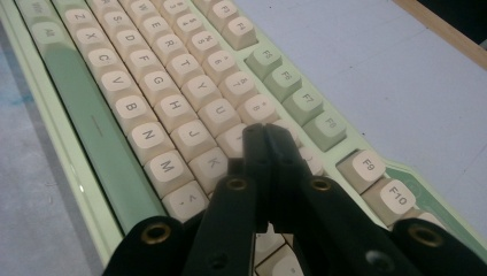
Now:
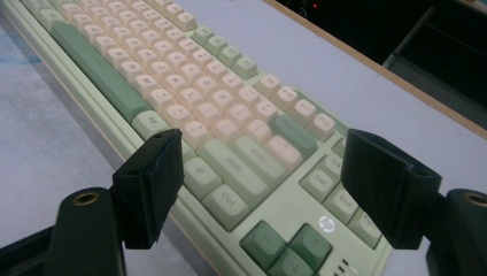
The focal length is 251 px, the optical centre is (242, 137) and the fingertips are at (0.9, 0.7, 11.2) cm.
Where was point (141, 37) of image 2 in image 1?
[171, 68]
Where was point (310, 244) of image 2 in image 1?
out of view
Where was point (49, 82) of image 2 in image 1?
[42, 138]
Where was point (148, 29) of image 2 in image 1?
[183, 51]
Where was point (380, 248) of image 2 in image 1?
out of view
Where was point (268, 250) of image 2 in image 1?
out of view
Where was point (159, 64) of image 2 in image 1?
[191, 128]
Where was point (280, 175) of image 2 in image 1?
out of view
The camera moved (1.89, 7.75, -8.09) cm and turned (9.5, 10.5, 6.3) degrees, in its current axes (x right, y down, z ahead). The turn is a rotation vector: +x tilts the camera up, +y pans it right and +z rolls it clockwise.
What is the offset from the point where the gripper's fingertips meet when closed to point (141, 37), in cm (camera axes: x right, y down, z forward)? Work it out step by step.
In image 1: (171, 68)
Lens distortion: small
Corrected for the turn = (171, 68) rotated by (-9.5, -10.5, -6.3) degrees = (116, 119)
Parallax in y = 119 - 37 = 82 px
Pixels from centre = 119 - 137 = -18 px
Depth = (focal length * move down - pixels from centre * move ahead) / parallax = (251 * 7.75 - (-18) * (-8.09)) / 82 = (1945.25 - 145.62) / 82 = 1799.63 / 82 = 21.9 cm
Right of the camera = (x - centre x) * depth / focal length = (141 - 242) * 21.9 / 251 = -8.8 cm
Down from the camera = (y - centre y) * depth / focal length = (37 - 137) * 21.9 / 251 = -8.7 cm
Offset = (right, down, depth) - fingertips = (-8.8, -8.7, 21.9) - (0.9, 0.7, 11.2) = (-9.7, -9.4, 10.7) cm
Would closing now pinch that exact spot? no
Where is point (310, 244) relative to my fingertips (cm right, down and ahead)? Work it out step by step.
In image 1: out of view, so can't triangulate
Estimated depth: about 13.2 cm
Right of the camera = (x - centre x) * depth / focal length = (310 - 242) * 13.2 / 251 = 3.6 cm
Down from the camera = (y - centre y) * depth / focal length = (244 - 137) * 13.2 / 251 = 5.6 cm
Offset = (right, down, depth) - fingertips = (3.6, 5.6, 13.2) - (0.9, 0.7, 11.2) = (2.7, 4.9, 2.0) cm
Would closing now pinch that exact spot? no
